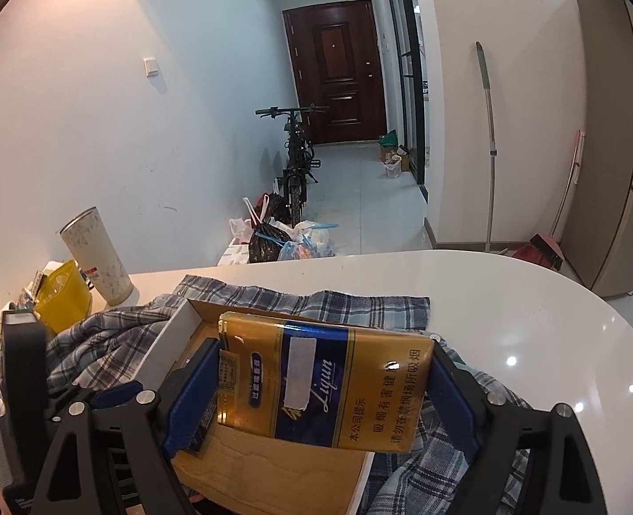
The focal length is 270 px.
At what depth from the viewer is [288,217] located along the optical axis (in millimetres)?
1823

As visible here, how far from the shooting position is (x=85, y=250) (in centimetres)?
32.2

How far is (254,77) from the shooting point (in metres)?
2.00

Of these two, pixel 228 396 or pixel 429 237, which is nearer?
pixel 228 396

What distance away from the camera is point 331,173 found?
9.331 ft

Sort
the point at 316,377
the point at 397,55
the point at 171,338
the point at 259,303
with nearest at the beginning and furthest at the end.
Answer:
the point at 316,377 < the point at 171,338 < the point at 259,303 < the point at 397,55

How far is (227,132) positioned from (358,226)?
44.64 inches

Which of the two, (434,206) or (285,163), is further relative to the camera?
(285,163)

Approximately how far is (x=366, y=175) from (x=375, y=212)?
2.628ft

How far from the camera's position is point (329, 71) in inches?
124.40

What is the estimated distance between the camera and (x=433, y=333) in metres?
0.28

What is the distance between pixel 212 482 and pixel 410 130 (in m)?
2.71

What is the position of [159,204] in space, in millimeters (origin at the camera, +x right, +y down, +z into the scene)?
(-690, -237, 1041)

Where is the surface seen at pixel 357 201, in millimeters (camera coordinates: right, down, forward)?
(340, -472, 2237)

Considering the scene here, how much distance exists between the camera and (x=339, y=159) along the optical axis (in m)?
3.19

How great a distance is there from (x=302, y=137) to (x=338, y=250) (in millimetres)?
1181

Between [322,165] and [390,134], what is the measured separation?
88.8cm

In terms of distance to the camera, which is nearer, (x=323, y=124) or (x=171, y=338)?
(x=171, y=338)

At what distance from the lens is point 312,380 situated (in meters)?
0.10

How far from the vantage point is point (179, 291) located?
0.39 m

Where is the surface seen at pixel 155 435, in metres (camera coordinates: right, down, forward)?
(-0.046, 0.050, 0.055)

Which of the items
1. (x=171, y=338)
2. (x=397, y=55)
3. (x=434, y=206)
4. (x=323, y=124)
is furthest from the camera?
(x=323, y=124)

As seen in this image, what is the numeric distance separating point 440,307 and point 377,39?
396.1 cm
